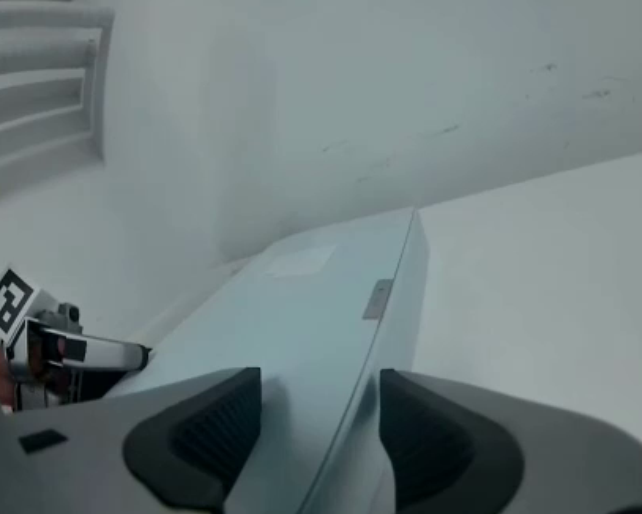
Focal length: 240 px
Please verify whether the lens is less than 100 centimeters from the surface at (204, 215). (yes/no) Yes.
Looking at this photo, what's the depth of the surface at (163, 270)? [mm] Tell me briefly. The depth of the surface at (163, 270) is 1044 millimeters.
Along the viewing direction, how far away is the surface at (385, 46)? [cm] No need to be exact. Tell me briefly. Seen from the camera, the surface at (385, 46) lies at a depth of 40 centimeters.
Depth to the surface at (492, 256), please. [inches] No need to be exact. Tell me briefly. The estimated depth of the surface at (492, 256) from the camera is 9 inches.
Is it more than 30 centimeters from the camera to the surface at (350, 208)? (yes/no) Yes.
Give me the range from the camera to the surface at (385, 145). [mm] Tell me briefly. The surface at (385, 145) lies at roughly 515 millimeters from the camera.
